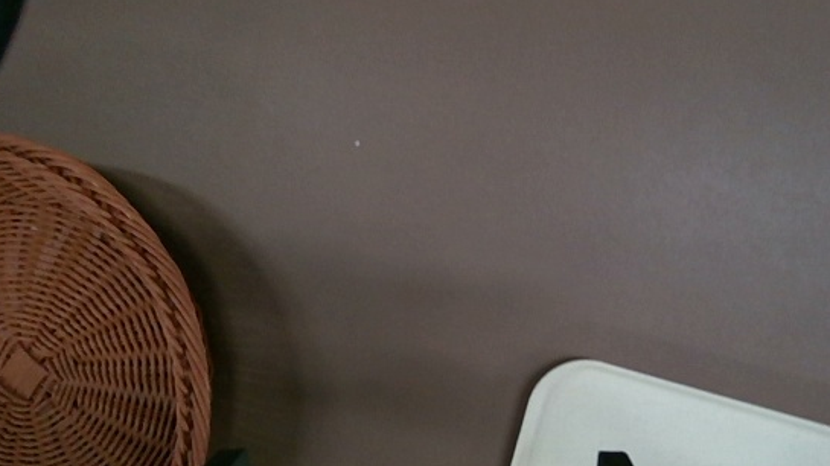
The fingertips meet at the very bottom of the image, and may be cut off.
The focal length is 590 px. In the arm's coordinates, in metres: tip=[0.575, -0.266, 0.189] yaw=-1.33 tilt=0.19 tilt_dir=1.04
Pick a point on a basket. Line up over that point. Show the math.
Basket: at (72, 367)
Where the gripper would land: (492, 347)
Offset right in the image ≈ -0.260 m
Offset up in the image ≈ -0.013 m
Image right, in the arm's axes = (cos(yaw), sin(yaw)) = (cos(-1.33), sin(-1.33)) = (0.238, -0.971)
Image up, in the arm's axes = (-sin(yaw), cos(yaw)) = (0.971, 0.238)
Move = offset right × image right + offset up × image up = -0.260 × (0.238, -0.971) + (-0.013) × (0.971, 0.238) = (-0.075, 0.249) m
Goal = tip + move = (0.575, -0.266) + (-0.075, 0.249) = (0.500, -0.017) m
Length of the move = √((-0.075)² + 0.249²) = 0.260 m
Lined up before moving (within 0.02 m)? 0.260 ≥ 0.02, so no
